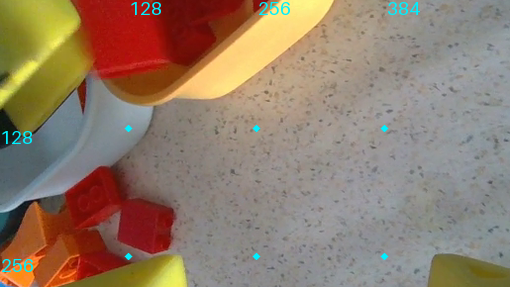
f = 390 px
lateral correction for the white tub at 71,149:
left
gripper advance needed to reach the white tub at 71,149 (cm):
14.2
